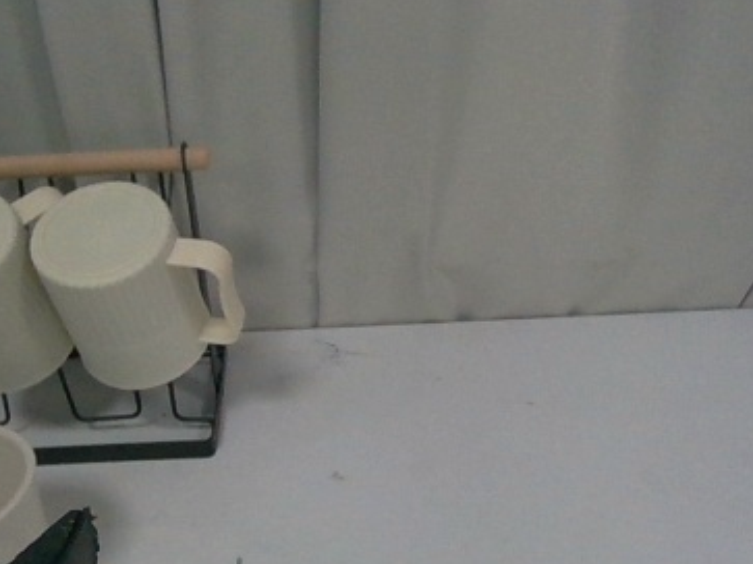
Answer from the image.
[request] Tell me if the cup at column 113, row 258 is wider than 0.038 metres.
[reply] yes
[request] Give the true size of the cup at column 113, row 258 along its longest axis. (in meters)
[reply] 0.116 metres
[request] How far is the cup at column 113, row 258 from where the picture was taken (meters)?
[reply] 0.418 metres
